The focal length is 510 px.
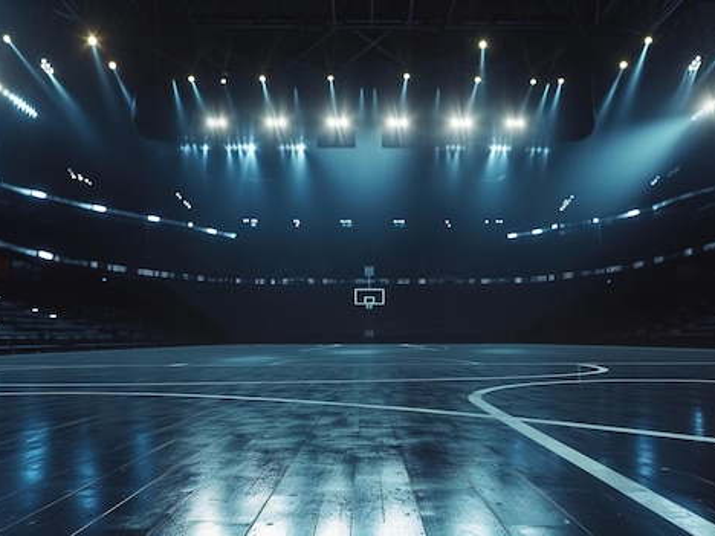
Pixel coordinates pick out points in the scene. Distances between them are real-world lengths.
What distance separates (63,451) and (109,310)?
86.2 ft

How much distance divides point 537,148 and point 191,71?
15.0 meters

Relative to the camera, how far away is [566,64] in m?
16.5

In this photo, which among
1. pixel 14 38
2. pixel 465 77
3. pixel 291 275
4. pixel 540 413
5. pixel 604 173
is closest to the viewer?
pixel 540 413

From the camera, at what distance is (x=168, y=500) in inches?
91.7

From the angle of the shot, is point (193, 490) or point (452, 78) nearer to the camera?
point (193, 490)

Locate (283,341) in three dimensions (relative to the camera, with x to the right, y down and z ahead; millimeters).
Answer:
(-4802, 4777, 33319)

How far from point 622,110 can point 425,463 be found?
781 inches

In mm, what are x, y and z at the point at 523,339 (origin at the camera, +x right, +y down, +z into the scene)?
(10624, 4594, 32252)

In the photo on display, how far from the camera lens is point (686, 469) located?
2.69 meters

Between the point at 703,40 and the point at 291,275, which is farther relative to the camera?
the point at 291,275

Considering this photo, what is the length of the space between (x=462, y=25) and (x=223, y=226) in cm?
2197

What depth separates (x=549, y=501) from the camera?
2.26 m

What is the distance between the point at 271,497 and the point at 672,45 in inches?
738

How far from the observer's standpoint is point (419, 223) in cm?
3295

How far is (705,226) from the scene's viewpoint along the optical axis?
24.7 metres

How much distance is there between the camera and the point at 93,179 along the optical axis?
2439cm

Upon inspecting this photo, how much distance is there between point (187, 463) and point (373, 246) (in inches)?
1276

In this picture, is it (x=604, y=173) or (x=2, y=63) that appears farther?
(x=604, y=173)

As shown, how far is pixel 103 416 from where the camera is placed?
185 inches

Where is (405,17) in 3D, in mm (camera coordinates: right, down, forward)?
(1413, -7304, 14799)

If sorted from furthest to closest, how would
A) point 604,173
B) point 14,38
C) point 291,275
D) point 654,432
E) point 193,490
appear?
point 291,275
point 604,173
point 14,38
point 654,432
point 193,490

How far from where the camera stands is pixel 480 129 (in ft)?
68.2
